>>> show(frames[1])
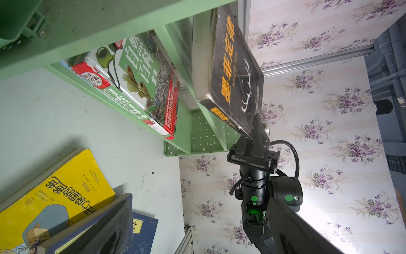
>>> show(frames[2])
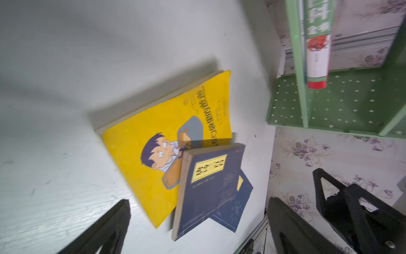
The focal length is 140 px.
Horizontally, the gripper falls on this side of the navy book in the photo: left
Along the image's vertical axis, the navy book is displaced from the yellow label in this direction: down.
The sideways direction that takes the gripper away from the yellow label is left.
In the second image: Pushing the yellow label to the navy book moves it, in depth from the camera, farther
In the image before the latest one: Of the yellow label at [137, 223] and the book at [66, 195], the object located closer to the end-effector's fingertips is the book.
